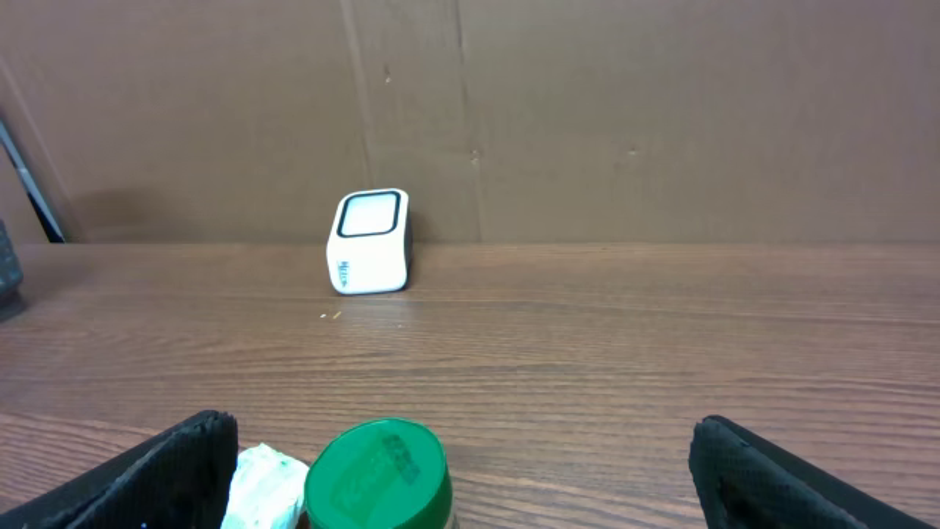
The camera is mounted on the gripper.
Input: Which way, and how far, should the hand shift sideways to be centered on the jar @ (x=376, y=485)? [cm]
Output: left 4 centimeters
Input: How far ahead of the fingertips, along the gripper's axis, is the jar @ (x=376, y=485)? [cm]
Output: approx. 8 centimeters
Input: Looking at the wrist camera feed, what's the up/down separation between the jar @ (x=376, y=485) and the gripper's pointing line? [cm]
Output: down 11 centimeters
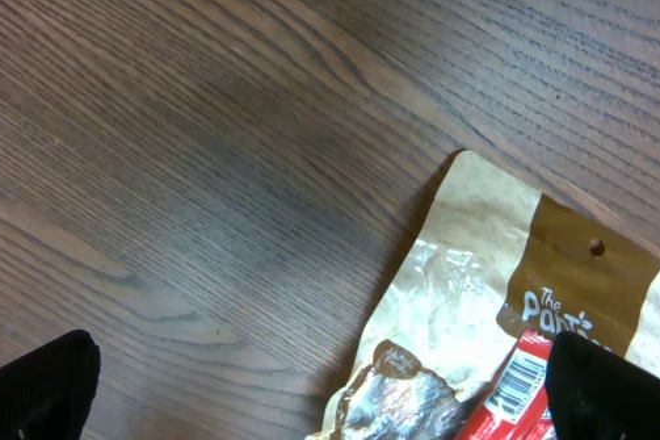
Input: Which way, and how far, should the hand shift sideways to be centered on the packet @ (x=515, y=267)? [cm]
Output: right 9 centimeters
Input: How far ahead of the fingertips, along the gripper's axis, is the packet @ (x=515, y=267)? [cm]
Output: approx. 9 centimeters
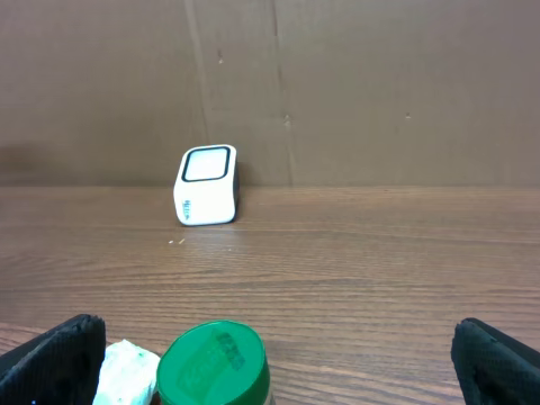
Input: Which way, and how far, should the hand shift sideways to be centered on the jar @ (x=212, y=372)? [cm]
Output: left 4 centimeters
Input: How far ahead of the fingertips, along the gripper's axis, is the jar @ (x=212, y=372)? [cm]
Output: approx. 8 centimeters
